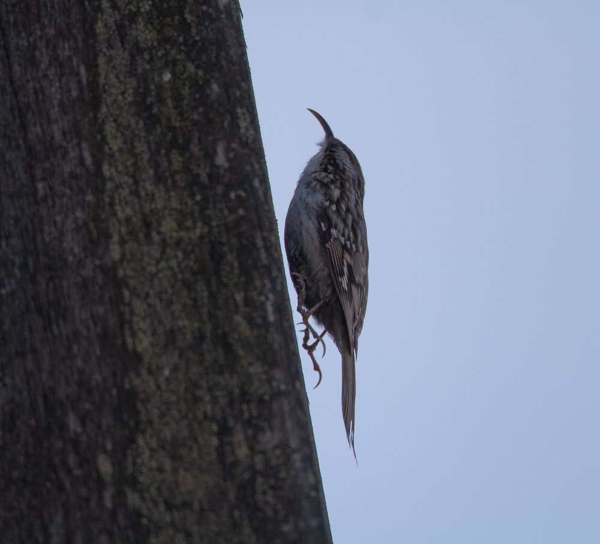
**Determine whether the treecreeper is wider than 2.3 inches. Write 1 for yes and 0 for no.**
0

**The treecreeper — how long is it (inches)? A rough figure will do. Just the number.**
5

